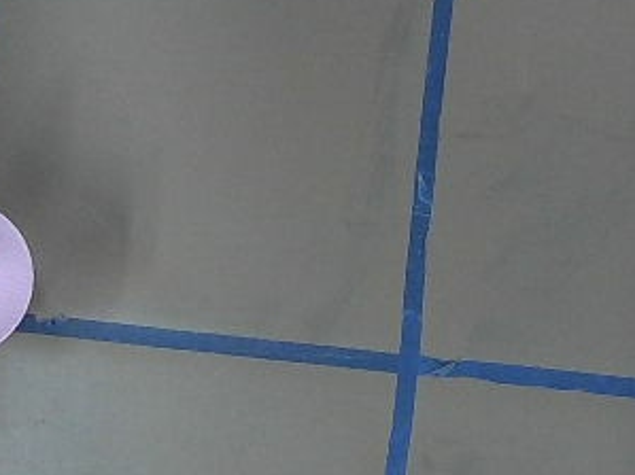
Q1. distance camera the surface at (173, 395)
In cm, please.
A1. I'd estimate 49.1 cm.

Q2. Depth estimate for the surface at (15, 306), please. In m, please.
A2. It's 0.479 m away.

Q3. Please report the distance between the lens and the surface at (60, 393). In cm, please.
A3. The depth is 49.0 cm.

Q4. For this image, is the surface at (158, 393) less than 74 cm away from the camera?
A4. yes

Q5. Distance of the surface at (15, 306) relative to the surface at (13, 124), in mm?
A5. approx 97 mm

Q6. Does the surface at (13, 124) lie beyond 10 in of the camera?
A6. yes

